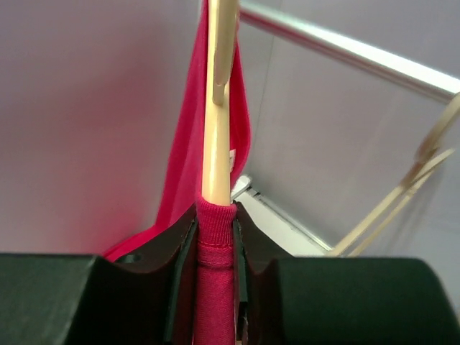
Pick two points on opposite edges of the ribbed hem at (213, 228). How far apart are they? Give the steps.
True size ≈ 1.6 cm
Endpoints: (211, 245), (216, 204)
Apparent size = √((216 − 211)² + (245 − 204)²) = 41 px
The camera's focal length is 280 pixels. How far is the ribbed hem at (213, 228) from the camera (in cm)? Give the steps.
Distance from the camera = focal length × true size ÷ apparent size = 280 × 1.6 ÷ 41 = 10.9 cm
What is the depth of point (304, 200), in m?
0.678
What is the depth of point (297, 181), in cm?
66.5
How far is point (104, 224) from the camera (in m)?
0.485
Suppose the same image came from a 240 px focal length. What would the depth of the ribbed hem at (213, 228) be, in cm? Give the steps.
Distance from the camera = focal length × true size ÷ apparent size = 240 × 1.6 ÷ 41 = 9.4 cm
